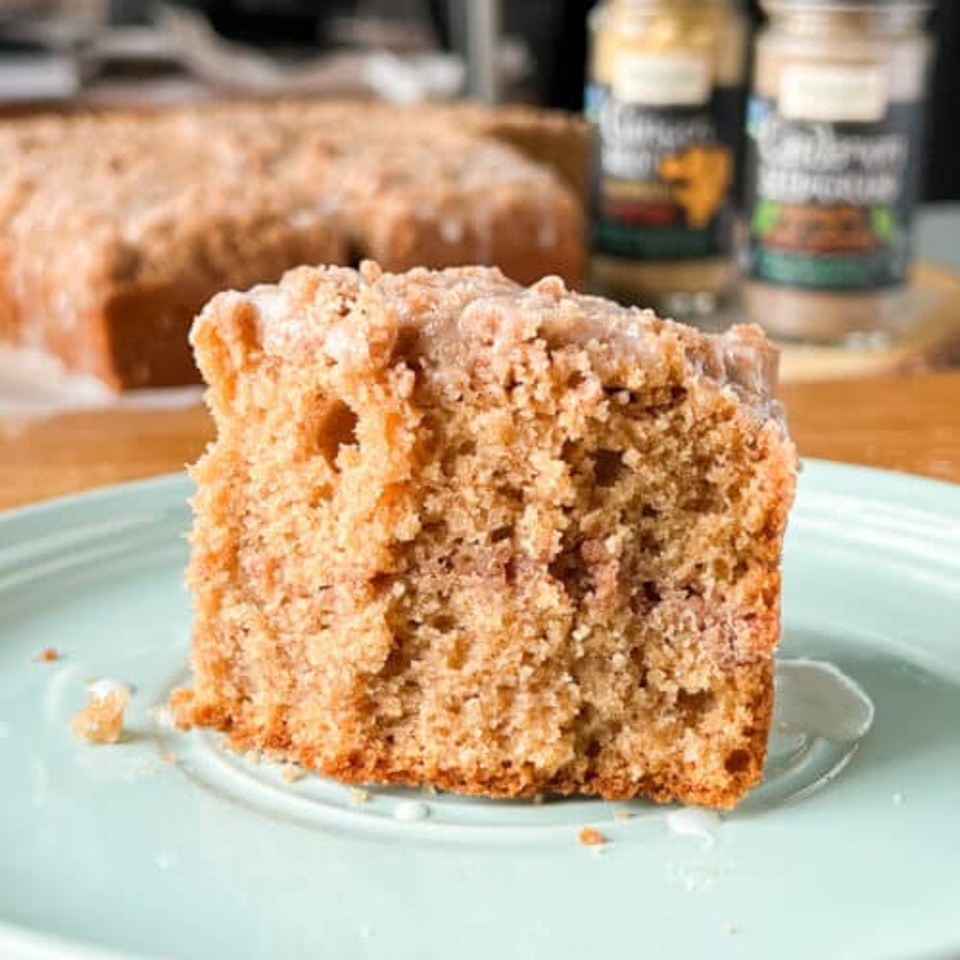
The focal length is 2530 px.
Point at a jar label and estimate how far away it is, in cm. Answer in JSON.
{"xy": [830, 196], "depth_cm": 56.6}
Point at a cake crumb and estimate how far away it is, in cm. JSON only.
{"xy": [102, 713], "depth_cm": 32.5}
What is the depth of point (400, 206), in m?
0.589
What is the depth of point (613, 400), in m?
0.305
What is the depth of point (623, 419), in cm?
30.6
